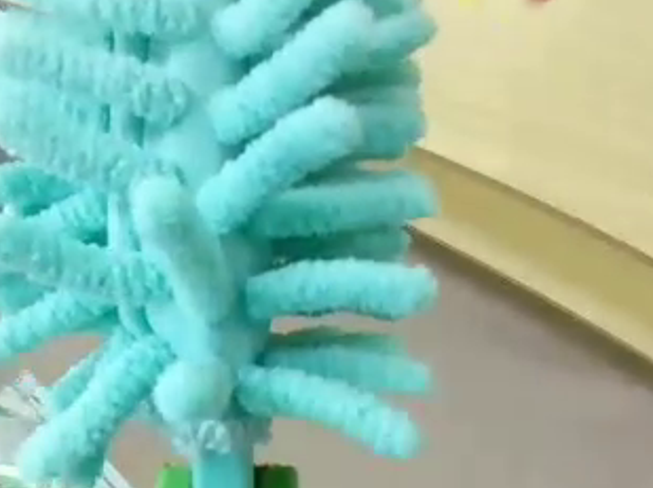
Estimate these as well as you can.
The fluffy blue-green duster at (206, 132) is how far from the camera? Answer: 10.0 centimeters
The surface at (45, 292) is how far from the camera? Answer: 11.0 centimeters
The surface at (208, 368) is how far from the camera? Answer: 10.2 centimeters
